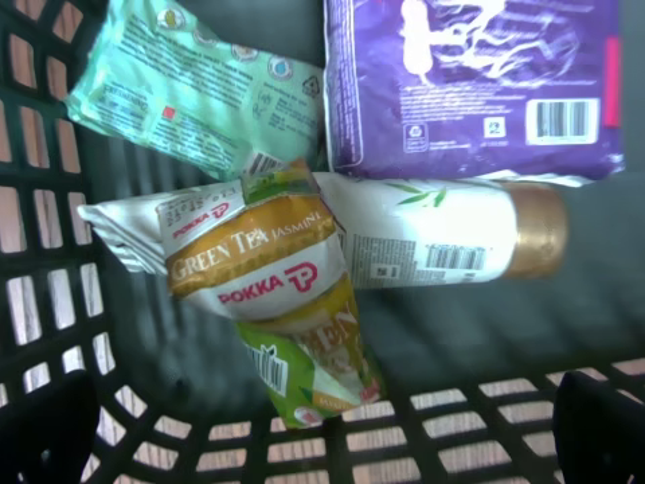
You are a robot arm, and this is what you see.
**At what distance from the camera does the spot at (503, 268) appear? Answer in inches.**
8.0

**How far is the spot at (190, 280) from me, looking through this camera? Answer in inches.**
5.1

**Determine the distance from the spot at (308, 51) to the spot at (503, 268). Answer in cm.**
15.0

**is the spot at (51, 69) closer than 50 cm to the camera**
Yes

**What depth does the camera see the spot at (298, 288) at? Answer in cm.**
13.4

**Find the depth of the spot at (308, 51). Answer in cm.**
23.5

